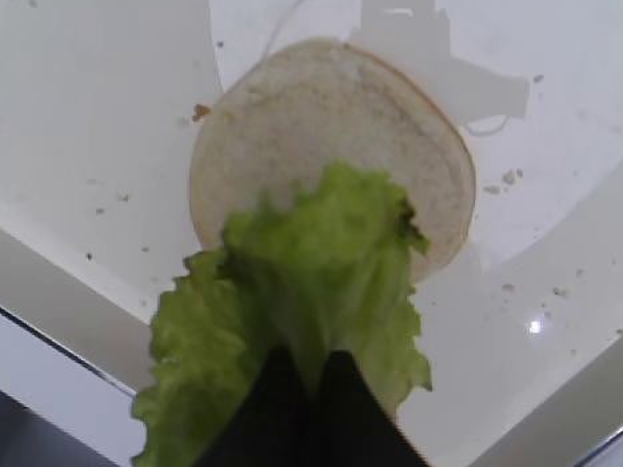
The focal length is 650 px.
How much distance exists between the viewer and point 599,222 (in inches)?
8.29

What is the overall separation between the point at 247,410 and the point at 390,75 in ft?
0.411

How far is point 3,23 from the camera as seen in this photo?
0.208 meters

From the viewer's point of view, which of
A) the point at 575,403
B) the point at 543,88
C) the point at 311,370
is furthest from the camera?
the point at 575,403

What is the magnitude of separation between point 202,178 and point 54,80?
5.9 cm

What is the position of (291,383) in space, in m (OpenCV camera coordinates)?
(-0.003, 0.024, 0.103)

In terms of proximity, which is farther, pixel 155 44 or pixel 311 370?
pixel 155 44

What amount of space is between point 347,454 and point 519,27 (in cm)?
15.0

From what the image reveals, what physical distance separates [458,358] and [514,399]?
2.7 cm

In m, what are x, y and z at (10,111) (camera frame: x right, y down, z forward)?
(-0.101, -0.041, 0.219)

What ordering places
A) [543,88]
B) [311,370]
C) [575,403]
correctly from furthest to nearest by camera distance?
1. [575,403]
2. [543,88]
3. [311,370]

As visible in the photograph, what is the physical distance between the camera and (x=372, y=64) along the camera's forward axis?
0.630 feet

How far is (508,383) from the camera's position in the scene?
0.239 metres

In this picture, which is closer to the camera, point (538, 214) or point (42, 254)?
point (538, 214)

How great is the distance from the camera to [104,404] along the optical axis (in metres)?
0.268

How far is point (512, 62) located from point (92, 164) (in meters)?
0.141

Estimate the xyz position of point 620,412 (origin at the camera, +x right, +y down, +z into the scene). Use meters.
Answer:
(0.102, 0.059, 0.216)

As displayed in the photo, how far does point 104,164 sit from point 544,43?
0.479 ft

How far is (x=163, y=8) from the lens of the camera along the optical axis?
20.0cm

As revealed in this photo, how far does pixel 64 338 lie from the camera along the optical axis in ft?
0.744

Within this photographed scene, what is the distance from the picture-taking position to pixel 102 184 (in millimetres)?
226

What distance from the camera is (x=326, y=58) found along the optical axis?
0.192 m
